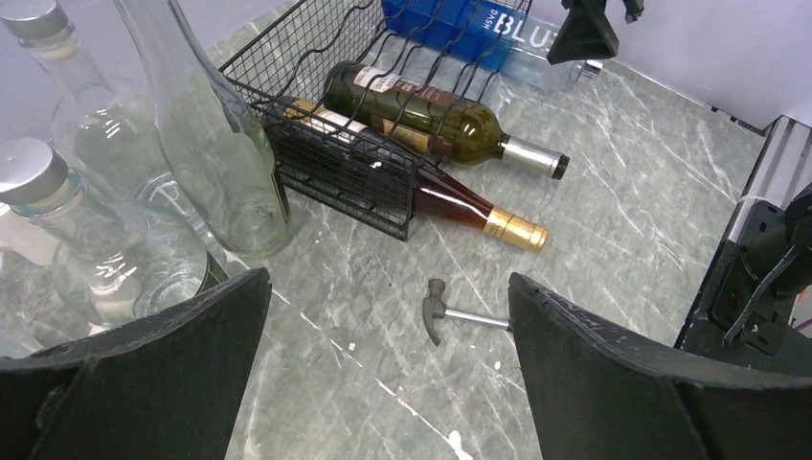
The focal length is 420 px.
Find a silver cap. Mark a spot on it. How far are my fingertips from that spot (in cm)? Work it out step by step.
Where the fingertips would meet: at (388, 281), depth ~ 14.9 cm
Silver cap: at (34, 167), depth ~ 19.5 cm
Ahead = object depth - fingertip depth = 19.5 - 14.9 = 4.6 cm
Right of the fingertips ~ -17.1 cm
Down from the fingertips ~ -4.9 cm
Total distance = sqrt(ahead**2 + right**2 + down**2) = sqrt(4.6**2 + (-17.1)**2 + (-4.9)**2) = 18.4 cm
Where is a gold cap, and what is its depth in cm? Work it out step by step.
Location: (508, 227)
Opposite edges: (488, 218), (545, 242)
Size in the image = sqrt((545 - 488)**2 + (242 - 218)**2) = 62 px
Actual size ~ 6.1 cm
Distance = focal length * actual size / size in the image = 420 * 6.1 / 62 = 41.3 cm
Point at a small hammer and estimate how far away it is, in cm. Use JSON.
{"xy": [435, 310], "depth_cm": 40.9}
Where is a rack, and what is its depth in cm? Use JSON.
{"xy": [328, 33], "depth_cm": 62.8}
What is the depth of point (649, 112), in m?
0.59
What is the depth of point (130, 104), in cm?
33.0
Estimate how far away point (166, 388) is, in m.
0.09
